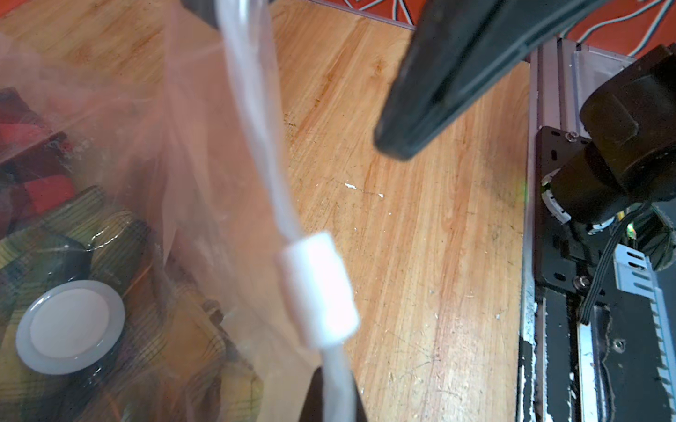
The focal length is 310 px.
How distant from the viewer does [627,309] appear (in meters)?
0.293

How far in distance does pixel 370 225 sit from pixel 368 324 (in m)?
0.089

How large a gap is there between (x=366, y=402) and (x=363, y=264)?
10.3cm

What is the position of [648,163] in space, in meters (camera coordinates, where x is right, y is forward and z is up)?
(0.226, 0.233, 0.032)

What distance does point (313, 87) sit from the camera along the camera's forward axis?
1.314 ft

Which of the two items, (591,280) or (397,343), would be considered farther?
(591,280)

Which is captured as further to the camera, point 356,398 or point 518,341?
point 518,341

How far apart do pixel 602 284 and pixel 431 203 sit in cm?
16.9

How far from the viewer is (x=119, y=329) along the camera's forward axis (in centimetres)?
23.2

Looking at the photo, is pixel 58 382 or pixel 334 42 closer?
pixel 58 382

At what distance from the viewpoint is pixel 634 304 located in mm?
295

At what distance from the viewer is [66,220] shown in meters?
0.261

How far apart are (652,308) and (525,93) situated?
271mm

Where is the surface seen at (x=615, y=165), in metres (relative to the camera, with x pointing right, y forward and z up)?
(0.213, 0.245, 0.033)

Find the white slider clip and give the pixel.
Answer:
(319, 291)

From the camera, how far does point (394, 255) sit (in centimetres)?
29.9

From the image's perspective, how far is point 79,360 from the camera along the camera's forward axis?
0.217m

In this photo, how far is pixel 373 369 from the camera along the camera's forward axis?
25.1 centimetres
